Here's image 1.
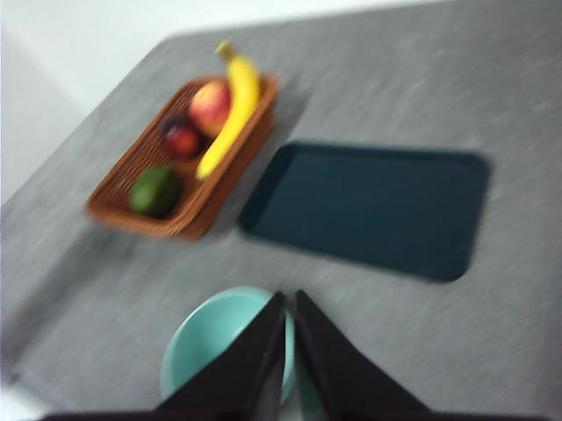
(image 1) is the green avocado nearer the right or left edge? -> Left.
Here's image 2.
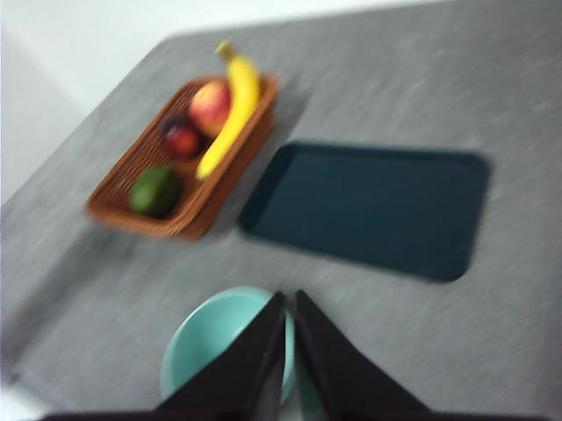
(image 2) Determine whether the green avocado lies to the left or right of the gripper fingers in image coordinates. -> Left.
